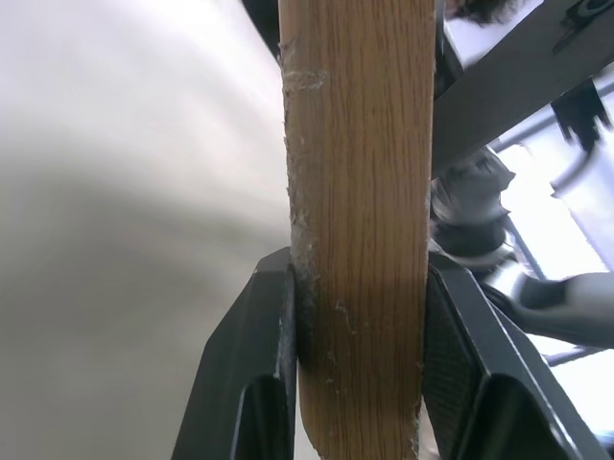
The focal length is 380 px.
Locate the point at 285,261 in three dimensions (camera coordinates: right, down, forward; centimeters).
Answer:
(-0.4, 0.6, 8.0)

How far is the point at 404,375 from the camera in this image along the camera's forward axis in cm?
7.5

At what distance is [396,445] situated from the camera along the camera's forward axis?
0.261ft

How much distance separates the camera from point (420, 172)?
69 mm

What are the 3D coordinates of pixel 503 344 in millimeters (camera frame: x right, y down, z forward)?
(31, 18, 59)

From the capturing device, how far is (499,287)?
31.0 cm

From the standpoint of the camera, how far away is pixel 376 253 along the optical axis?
2.73 inches

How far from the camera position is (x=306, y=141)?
69mm

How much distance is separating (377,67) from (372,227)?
0.029 meters

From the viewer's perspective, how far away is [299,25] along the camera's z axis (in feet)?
0.219

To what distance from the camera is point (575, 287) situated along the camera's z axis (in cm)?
30.6

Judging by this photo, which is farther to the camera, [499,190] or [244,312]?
[499,190]

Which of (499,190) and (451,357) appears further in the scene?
(499,190)

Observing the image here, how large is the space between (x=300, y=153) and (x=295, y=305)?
1.16 inches

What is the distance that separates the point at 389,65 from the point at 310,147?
0.020m

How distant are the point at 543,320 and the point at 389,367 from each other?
0.292 metres

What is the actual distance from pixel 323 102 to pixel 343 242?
0.026 meters

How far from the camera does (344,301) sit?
7.2 cm

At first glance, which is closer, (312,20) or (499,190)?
(312,20)

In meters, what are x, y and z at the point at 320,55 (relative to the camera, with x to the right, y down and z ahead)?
(0.003, -0.031, 0.067)

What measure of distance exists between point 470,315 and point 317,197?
0.033m
